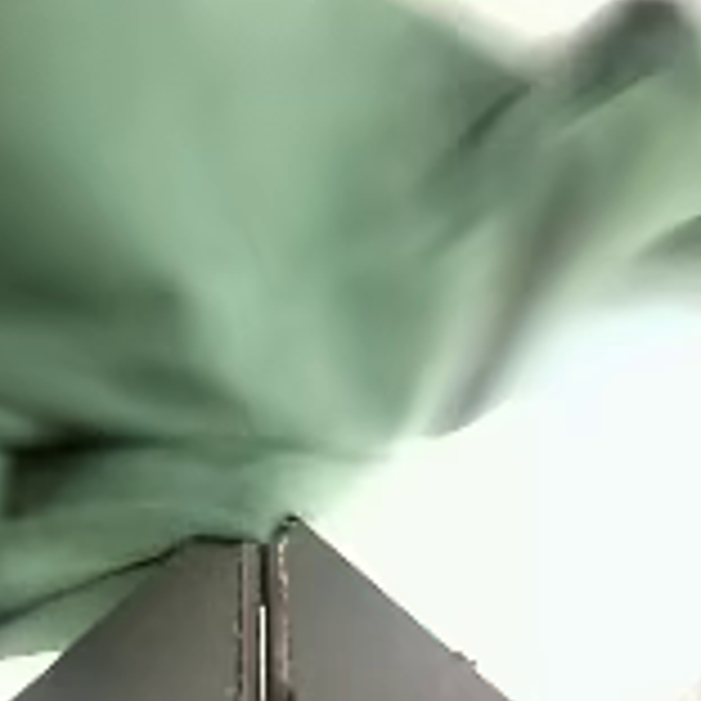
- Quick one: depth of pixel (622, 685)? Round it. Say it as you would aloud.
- Fifty-seven centimetres.
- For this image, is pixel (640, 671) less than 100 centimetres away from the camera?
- Yes.
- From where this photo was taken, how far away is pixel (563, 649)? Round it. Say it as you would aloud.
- Fifty-one centimetres.
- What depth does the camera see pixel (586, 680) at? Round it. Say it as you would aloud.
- Fifty-three centimetres.
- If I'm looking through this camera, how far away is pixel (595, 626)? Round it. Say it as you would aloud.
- Fifty-two centimetres.
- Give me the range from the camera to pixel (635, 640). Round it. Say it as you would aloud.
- Fifty-six centimetres.
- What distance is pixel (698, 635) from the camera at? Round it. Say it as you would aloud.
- Sixty-three centimetres.
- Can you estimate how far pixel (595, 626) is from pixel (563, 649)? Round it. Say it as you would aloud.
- Three centimetres.
